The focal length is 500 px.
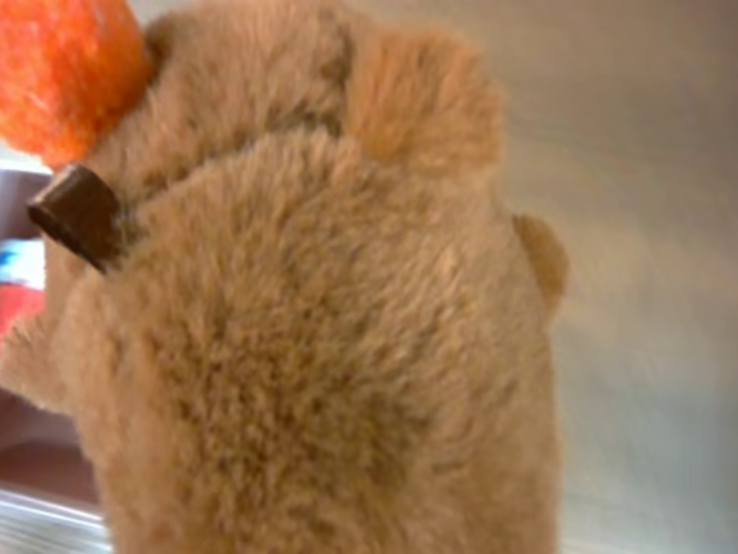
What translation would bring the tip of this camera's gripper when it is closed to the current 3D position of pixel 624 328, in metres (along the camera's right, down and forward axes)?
(0.176, 0.001, 0.246)

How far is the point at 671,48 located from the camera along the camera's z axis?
35.4 cm

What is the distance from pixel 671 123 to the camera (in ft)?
1.15

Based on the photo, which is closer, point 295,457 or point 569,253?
point 295,457

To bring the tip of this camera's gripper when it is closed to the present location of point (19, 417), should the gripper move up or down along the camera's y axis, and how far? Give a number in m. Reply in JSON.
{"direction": "down", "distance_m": 0.069}

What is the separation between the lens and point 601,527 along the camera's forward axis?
331 millimetres

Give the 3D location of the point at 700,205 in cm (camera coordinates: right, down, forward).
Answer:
(22.8, -4.9, 34.4)

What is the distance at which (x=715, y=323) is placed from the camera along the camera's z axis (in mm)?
336

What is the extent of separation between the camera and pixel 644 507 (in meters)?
0.33

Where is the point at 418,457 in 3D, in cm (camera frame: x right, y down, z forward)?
(0.6, 2.4, 6.5)

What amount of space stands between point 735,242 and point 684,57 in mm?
135

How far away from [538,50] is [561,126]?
0.06 m

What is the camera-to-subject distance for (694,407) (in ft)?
1.09

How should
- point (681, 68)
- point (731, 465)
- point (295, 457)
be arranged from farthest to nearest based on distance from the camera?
point (681, 68), point (731, 465), point (295, 457)

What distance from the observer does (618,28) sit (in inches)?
14.11

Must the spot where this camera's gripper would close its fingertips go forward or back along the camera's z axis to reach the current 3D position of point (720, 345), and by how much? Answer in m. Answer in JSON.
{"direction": "forward", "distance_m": 0.240}

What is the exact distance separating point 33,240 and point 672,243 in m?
0.43

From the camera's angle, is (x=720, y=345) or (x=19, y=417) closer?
(x=720, y=345)

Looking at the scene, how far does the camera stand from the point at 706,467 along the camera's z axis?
0.33 metres

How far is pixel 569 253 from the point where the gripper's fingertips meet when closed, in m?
0.29

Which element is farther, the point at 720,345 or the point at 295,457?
the point at 720,345

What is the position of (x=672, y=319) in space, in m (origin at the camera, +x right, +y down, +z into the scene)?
(0.206, 0.029, 0.339)

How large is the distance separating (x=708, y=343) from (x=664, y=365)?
32 millimetres

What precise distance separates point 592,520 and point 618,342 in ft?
0.39

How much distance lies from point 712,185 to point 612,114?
0.272 feet

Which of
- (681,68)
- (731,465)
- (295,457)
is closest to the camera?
(295,457)

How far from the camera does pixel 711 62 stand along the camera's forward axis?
351 millimetres
